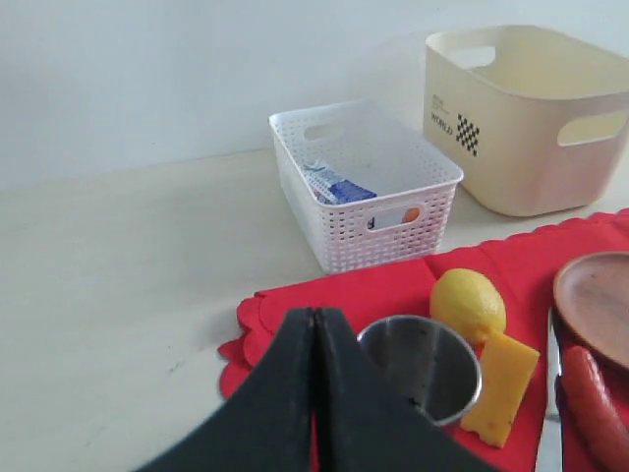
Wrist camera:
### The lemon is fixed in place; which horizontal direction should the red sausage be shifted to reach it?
left

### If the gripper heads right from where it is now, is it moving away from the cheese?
no

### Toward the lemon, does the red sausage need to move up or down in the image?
up

